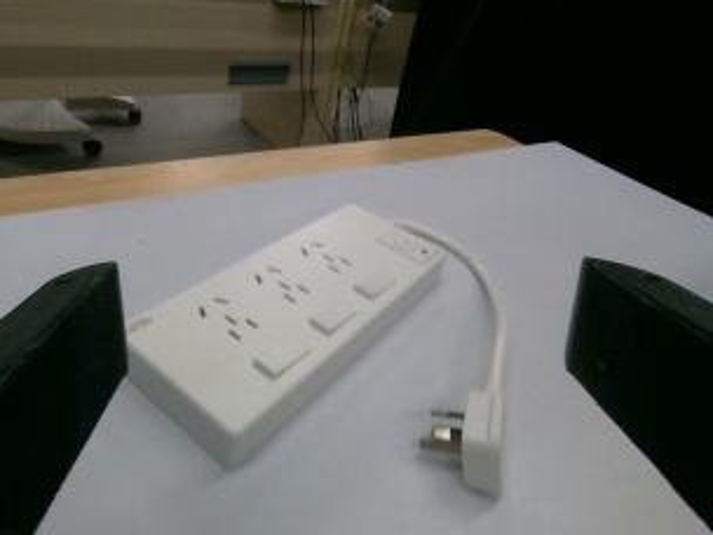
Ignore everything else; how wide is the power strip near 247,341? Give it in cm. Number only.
8.8
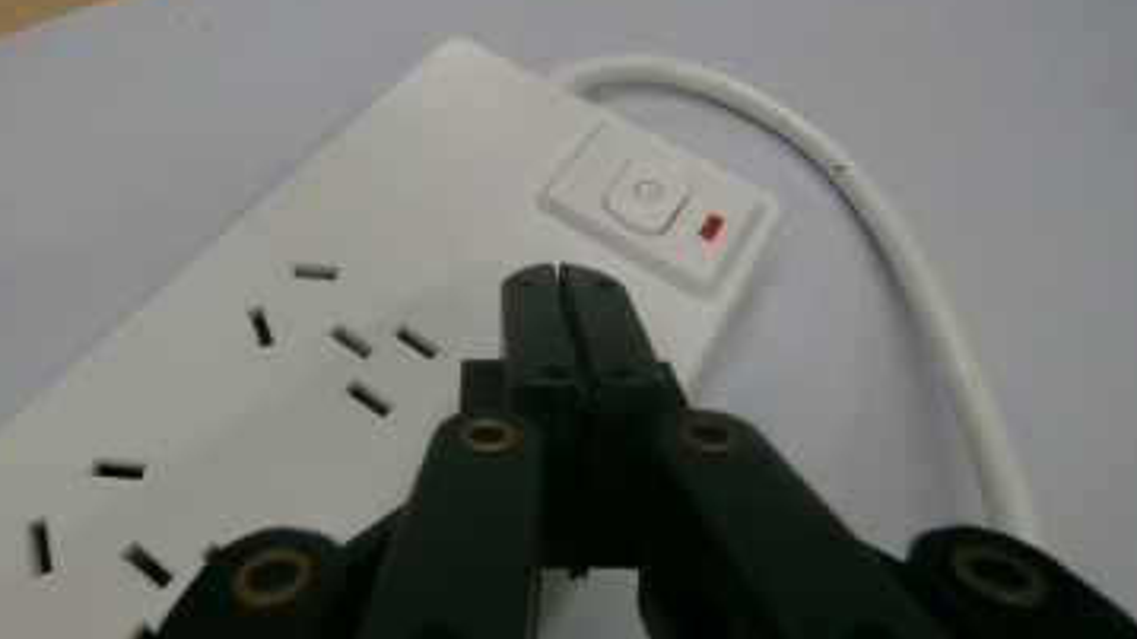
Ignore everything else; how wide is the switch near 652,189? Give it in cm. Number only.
1.3
